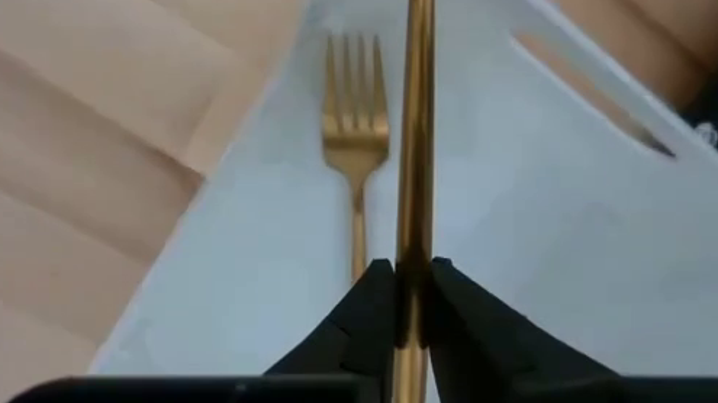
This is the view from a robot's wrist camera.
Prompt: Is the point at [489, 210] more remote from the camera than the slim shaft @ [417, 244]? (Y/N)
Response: Y.

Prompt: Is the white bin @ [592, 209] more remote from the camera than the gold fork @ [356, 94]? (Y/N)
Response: Y.

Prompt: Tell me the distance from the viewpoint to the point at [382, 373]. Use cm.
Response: 6.1

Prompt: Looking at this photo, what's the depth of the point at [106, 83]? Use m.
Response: 0.167

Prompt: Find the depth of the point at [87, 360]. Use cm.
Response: 20.7

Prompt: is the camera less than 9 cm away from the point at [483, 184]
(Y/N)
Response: N.

